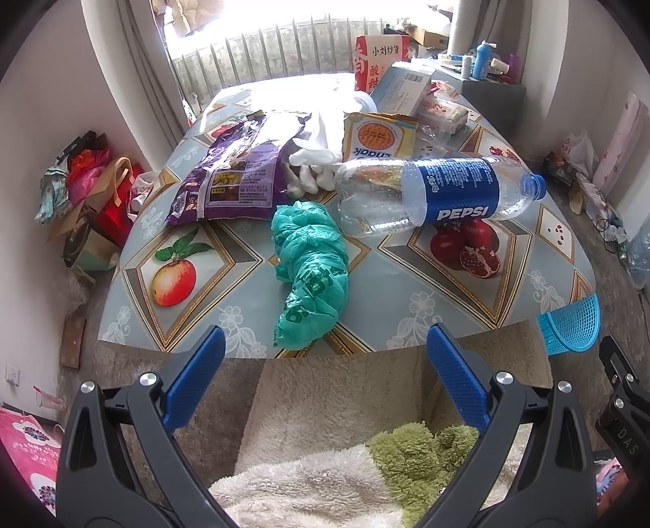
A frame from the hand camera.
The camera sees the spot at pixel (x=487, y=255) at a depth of 20.9 cm.
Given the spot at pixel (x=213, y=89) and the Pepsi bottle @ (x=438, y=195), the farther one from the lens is the spot at pixel (x=213, y=89).
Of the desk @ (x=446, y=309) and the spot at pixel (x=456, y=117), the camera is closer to the desk @ (x=446, y=309).
